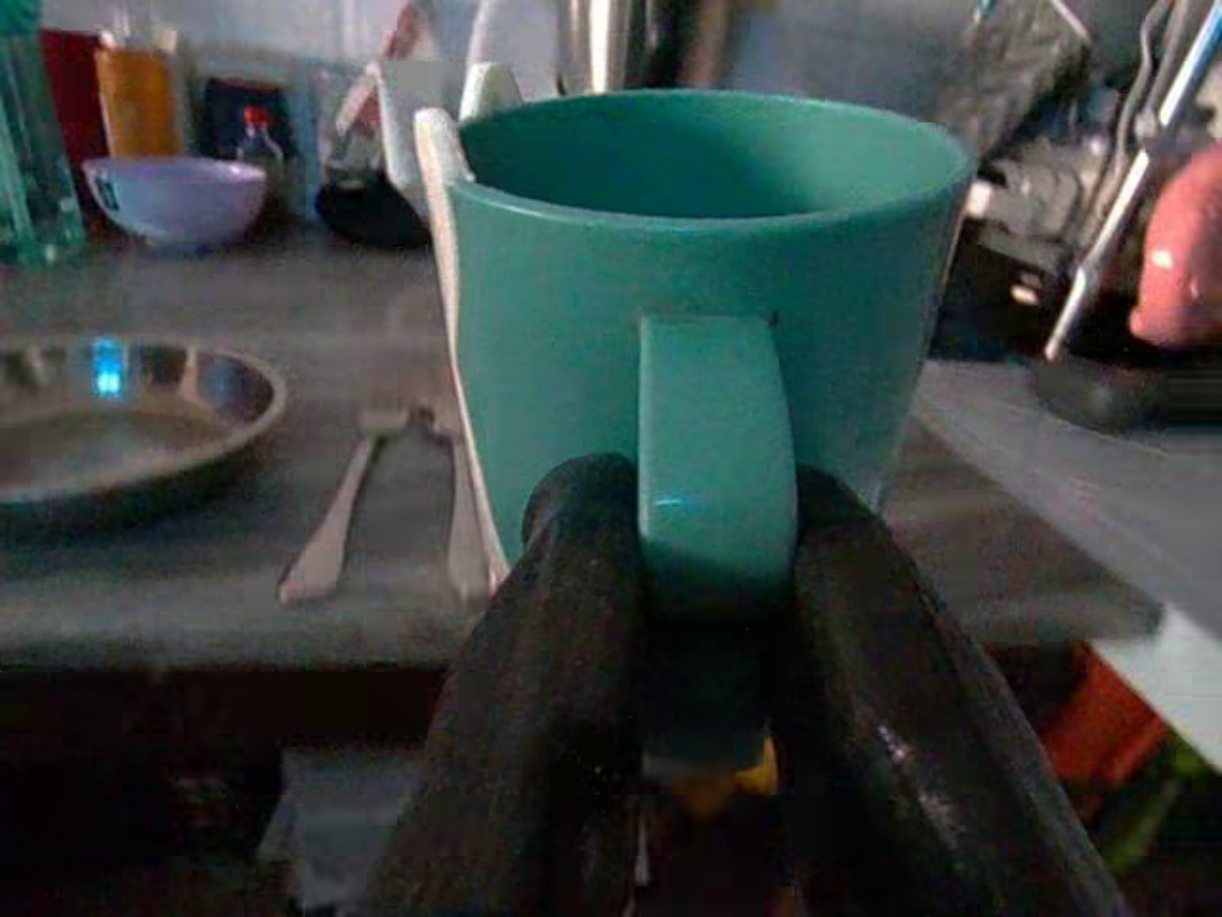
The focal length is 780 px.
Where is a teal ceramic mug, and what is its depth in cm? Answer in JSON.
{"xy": [694, 277], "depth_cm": 8.2}
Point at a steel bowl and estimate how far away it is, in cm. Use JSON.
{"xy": [121, 428], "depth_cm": 33.1}
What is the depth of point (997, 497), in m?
0.348
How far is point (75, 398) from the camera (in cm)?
34.6
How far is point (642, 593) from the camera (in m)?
0.071
